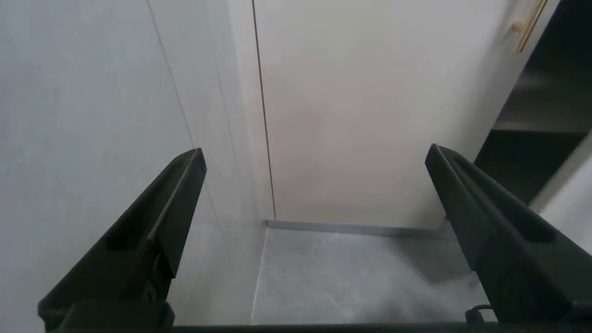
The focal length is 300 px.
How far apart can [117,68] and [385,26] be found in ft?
1.158

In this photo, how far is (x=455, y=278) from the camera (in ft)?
2.493

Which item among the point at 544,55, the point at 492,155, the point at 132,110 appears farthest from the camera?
the point at 492,155

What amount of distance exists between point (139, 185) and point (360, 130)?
0.413m

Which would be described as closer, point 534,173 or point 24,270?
point 24,270

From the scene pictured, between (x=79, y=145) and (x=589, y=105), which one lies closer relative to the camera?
(x=79, y=145)

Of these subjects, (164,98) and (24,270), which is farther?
(164,98)

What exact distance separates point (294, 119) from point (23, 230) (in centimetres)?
44.0

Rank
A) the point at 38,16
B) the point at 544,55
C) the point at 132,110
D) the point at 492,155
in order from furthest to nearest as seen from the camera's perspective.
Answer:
the point at 492,155 > the point at 544,55 > the point at 132,110 > the point at 38,16

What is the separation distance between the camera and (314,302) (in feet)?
2.372

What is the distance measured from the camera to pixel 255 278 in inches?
28.97

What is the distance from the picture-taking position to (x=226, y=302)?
0.475m

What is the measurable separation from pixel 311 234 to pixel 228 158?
49.3cm

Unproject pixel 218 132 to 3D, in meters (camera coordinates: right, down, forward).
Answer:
(-0.095, -0.047, 0.376)

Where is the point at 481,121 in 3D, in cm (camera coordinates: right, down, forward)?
(32.4, -8.4, 52.1)

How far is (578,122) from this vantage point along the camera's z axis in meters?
0.519

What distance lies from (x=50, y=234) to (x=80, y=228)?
1.9 centimetres

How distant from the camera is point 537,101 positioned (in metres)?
0.495

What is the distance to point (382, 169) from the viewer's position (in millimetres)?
611

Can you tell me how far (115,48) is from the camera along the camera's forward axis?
176 millimetres

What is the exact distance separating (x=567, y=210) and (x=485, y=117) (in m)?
0.374

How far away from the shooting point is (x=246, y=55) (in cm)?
45.6

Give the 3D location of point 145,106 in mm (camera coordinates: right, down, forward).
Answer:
(-106, -45, 212)
